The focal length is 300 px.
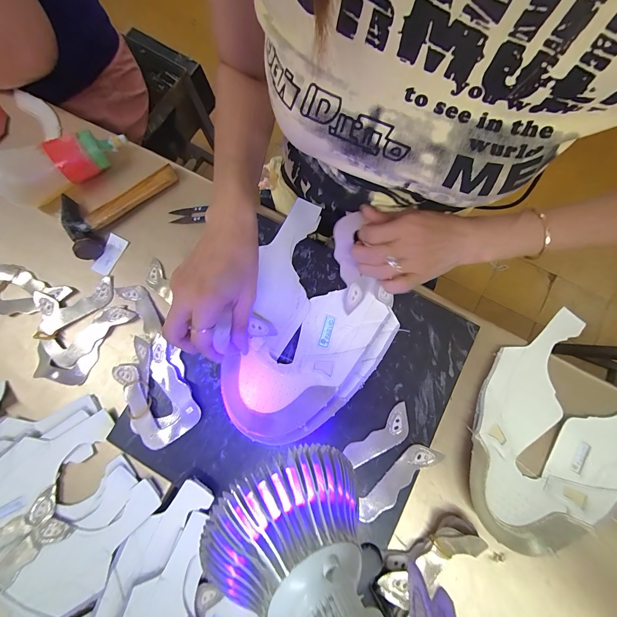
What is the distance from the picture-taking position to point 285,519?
14.2 cm

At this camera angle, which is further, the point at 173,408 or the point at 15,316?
the point at 15,316

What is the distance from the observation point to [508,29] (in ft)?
0.493

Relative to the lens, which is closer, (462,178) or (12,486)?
(462,178)

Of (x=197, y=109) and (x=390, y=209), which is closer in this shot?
(x=390, y=209)

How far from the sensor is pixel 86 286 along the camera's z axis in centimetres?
38.5

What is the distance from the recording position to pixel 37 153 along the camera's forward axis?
0.362 meters

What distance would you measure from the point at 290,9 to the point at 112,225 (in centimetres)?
33.0

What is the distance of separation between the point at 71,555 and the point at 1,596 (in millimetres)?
66

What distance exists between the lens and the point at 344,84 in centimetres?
19.6

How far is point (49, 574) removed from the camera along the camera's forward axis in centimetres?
30.3

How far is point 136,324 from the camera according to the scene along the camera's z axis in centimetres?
36.9

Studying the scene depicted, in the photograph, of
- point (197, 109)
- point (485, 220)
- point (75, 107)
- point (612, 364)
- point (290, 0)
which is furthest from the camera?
point (612, 364)

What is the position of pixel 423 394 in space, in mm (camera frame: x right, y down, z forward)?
(125, 93, 324)

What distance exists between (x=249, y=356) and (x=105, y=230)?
0.264 m

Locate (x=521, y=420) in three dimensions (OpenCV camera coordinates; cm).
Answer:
(23.6, 12.4, 33.1)

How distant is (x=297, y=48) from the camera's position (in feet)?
0.641

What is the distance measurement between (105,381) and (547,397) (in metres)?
0.514

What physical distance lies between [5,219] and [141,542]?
45.6 cm

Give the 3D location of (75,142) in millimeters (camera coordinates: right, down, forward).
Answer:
(-290, -207, 373)

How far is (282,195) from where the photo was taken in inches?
17.09

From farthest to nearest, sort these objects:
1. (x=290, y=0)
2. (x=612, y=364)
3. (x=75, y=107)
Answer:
(x=612, y=364), (x=75, y=107), (x=290, y=0)

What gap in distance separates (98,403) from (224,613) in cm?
26.1
